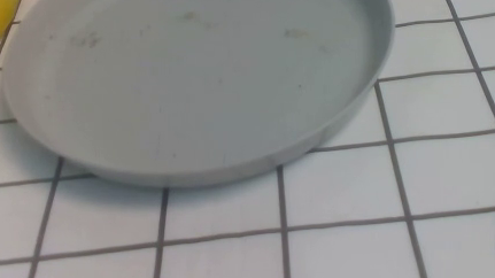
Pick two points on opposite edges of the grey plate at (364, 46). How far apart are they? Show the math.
Physical span ≈ 19.0 cm
Edges: (2, 92), (393, 24)
Span in the image = √((393 - 2)² + (92 - 24)²) = 397 px
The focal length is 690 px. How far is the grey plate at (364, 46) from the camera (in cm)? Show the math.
Depth = focal length · physical span / span in the image = 690 · 19.0 / 397 = 33.0 cm
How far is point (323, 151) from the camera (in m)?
0.31
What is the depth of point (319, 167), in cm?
30.0
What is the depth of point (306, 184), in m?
0.29
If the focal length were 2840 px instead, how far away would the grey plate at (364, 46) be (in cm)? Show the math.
Depth = focal length · physical span / span in the image = 2840 · 19.0 / 397 = 135.9 cm
